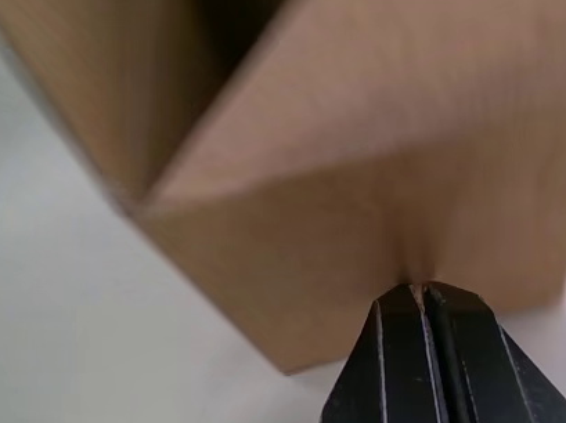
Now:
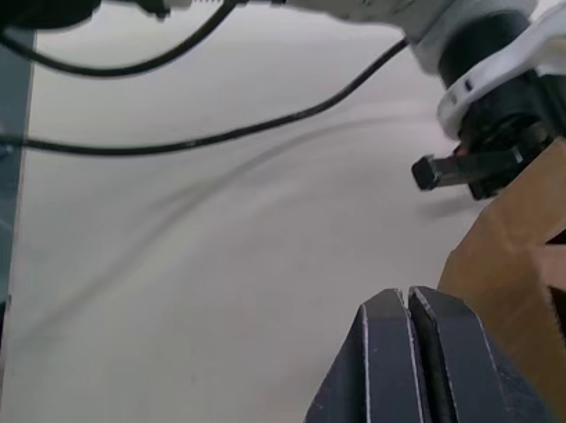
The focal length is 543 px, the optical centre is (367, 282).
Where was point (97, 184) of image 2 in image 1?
out of view
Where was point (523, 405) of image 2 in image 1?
on the gripper
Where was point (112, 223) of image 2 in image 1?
out of view
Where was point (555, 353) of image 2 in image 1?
on the gripper
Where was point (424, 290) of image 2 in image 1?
on the gripper
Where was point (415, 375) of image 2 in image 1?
on the gripper
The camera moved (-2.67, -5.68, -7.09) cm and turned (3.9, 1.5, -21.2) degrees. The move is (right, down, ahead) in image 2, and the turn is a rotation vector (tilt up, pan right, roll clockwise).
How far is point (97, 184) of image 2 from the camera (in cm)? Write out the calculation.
In image 1: out of view, so can't triangulate
Estimated depth ≈ 28.9 cm
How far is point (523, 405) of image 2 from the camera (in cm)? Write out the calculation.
In image 1: it moves with the camera, so can't triangulate
Estimated depth ≈ 6.6 cm
